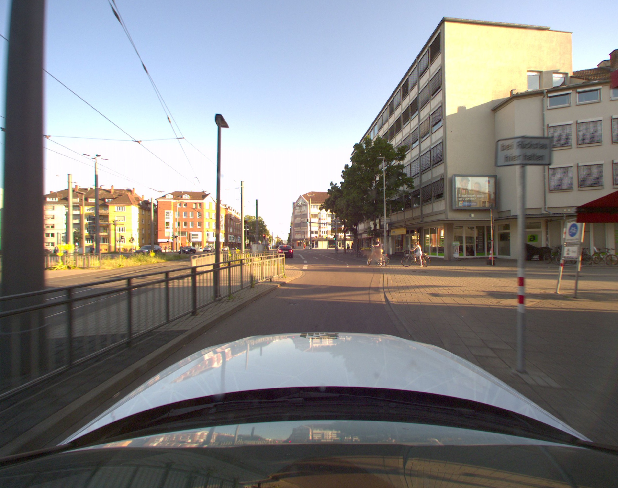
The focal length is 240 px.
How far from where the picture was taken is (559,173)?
661 inches

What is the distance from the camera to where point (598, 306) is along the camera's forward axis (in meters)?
5.13

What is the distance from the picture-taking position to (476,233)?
1928cm

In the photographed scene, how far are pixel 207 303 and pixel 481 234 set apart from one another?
78.6 feet

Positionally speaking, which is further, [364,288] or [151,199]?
[151,199]

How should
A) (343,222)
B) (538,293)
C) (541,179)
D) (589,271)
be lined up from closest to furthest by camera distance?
(538,293)
(589,271)
(541,179)
(343,222)

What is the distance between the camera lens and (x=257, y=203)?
87.2 feet

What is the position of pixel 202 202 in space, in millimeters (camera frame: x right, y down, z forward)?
(-35486, -13743, 80732)

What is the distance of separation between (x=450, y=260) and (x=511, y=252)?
182 inches

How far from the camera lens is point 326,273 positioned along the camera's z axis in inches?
457

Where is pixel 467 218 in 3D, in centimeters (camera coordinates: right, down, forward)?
(1311, -206, 1908)

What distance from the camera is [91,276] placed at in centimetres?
1204

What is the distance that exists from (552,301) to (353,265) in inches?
428

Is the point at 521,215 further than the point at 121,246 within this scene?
No

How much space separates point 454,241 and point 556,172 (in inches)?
331

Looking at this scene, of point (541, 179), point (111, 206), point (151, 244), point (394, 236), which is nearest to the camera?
point (541, 179)

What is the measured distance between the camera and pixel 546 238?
55.5 feet

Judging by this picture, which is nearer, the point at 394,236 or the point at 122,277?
the point at 122,277

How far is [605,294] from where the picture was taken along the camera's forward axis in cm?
654

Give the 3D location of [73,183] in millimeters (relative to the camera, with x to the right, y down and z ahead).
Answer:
(-16463, -4203, 17204)

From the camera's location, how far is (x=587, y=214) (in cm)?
480

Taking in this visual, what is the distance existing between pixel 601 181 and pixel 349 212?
18006 mm

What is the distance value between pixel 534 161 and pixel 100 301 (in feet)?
17.5
